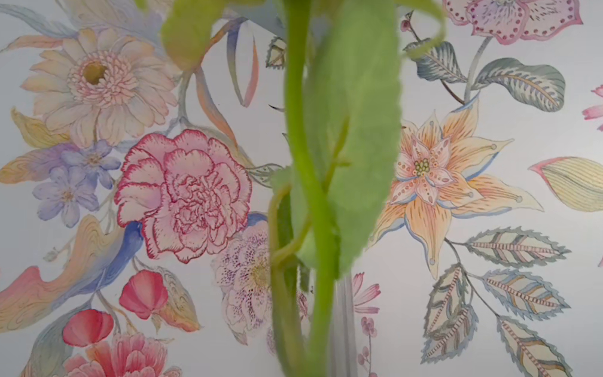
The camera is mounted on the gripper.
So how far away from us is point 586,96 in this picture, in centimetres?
40.0 cm.
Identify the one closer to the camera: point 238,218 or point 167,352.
Point 167,352.
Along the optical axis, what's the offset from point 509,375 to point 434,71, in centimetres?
12.5 cm.
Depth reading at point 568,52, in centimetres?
41.8 cm.
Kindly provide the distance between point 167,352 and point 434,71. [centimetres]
45.5 cm.
